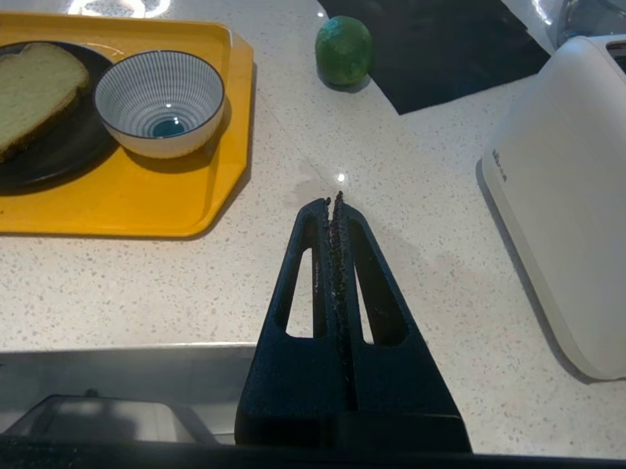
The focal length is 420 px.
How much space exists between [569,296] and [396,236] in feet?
0.47

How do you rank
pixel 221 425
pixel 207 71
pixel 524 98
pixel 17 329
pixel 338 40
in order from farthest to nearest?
pixel 221 425, pixel 338 40, pixel 207 71, pixel 524 98, pixel 17 329

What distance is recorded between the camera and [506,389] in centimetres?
33.5

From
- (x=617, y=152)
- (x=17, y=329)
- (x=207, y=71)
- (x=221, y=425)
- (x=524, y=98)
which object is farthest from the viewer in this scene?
(x=221, y=425)

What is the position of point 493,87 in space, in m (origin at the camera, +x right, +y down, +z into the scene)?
(0.215, -0.176, 0.514)

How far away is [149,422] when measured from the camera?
102.1 cm

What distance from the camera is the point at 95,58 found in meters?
0.44

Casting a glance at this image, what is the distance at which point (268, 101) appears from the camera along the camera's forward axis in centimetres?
46.3

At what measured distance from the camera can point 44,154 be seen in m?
0.38

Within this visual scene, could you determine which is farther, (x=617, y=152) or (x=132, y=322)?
(x=132, y=322)

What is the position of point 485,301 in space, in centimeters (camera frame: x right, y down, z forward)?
(14.9, 5.9, 37.1)

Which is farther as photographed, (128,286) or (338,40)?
(338,40)

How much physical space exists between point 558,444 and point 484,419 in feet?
0.18

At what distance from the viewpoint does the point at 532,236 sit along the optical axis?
14.00 inches

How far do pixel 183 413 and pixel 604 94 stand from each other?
1069 millimetres

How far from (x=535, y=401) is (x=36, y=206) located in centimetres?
45.2

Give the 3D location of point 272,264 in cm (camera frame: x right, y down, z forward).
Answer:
(-3.6, 2.7, 36.5)

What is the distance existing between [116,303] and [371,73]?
379mm

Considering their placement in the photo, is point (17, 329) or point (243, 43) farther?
point (243, 43)

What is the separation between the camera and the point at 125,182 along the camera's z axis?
388 millimetres

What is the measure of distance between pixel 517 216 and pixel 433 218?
0.236 feet

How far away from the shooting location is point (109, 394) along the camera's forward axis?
103.7 cm

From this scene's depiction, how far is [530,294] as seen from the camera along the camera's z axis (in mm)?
380
